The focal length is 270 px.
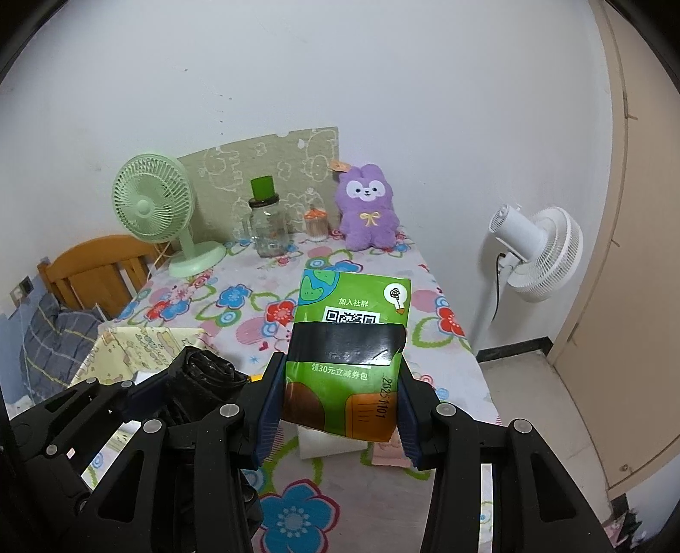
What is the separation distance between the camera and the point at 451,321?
0.39 meters

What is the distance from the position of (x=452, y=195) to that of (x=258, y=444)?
78.3 cm

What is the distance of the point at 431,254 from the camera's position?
80.1cm

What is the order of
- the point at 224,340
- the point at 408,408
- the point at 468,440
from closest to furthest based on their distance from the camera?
the point at 468,440 → the point at 408,408 → the point at 224,340

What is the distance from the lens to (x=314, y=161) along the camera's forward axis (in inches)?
25.50

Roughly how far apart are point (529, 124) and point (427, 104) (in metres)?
0.35

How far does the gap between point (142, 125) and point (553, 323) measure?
1872 millimetres

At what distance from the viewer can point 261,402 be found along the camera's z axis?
8.0cm

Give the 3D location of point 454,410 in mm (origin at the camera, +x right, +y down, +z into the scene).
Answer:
(38, 43, 73)

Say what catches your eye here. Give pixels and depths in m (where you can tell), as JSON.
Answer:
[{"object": "green tissue pack", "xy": [351, 337], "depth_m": 0.105}, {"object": "white floor fan", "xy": [537, 252], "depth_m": 0.567}, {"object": "wooden chair", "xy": [94, 273]}]

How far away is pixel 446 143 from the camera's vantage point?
0.62 meters

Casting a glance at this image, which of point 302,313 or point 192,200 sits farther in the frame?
point 192,200

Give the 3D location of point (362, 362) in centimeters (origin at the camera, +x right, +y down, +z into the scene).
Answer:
(0.9, 3.4, 10.0)

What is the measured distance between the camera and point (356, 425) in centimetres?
9.1

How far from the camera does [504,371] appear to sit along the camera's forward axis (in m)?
1.07

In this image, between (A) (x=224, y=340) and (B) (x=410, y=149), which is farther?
(B) (x=410, y=149)

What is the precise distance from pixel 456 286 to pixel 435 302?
19.54 inches

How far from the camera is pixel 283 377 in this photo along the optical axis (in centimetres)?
10.3
